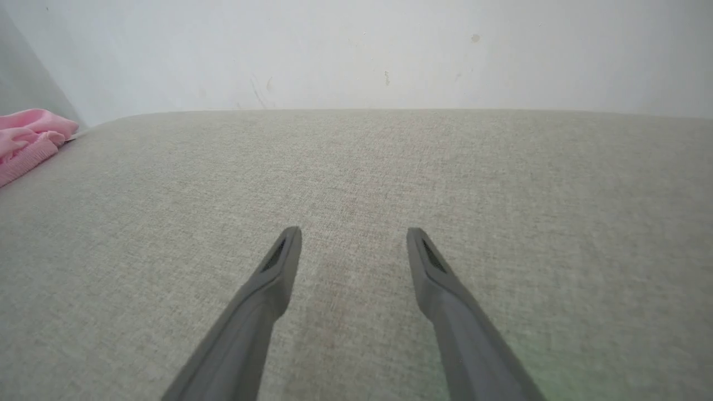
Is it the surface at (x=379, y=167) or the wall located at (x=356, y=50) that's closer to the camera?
surface at (x=379, y=167)
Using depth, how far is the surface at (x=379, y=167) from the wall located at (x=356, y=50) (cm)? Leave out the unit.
31.7
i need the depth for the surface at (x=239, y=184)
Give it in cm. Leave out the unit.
18.8
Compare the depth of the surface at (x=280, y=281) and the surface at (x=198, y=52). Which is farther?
surface at (x=198, y=52)
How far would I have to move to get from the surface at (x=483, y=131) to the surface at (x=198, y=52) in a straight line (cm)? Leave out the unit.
55.3
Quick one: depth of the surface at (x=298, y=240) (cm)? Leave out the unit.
10.2
